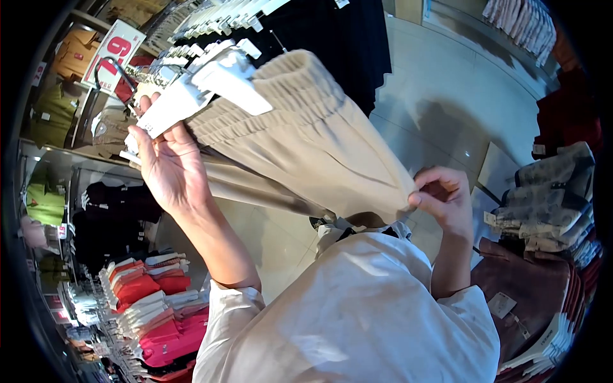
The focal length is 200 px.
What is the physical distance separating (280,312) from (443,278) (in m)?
0.300

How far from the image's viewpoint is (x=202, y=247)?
0.818ft

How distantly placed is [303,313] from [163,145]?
0.290 metres

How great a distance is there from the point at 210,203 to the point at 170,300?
1.172 meters

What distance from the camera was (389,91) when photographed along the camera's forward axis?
138.5 cm

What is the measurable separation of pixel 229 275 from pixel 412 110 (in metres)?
1.644

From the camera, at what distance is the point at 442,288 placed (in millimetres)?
286

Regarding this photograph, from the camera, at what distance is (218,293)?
292mm

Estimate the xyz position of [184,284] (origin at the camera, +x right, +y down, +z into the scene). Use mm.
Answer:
(-949, 683, 1168)

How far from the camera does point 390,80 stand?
1373 millimetres

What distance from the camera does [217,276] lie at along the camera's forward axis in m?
0.299

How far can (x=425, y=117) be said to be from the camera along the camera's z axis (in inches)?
51.27

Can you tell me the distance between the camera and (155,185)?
0.169 m

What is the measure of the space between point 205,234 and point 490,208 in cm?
166.3

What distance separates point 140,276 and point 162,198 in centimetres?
113.1

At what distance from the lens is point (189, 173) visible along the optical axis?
199 millimetres

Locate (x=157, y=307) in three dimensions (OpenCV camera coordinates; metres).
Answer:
(-0.850, 0.634, 0.722)

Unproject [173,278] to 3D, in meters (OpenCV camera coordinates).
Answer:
(-0.947, 0.586, 1.053)
